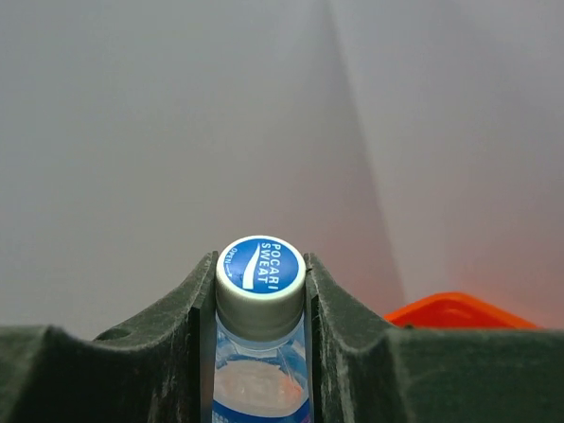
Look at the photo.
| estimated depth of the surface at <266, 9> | 558 mm |
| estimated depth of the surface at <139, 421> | 63 mm |
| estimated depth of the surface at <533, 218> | 404 mm |
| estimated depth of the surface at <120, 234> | 556 mm |
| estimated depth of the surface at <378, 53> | 559 mm |
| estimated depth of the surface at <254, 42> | 560 mm |
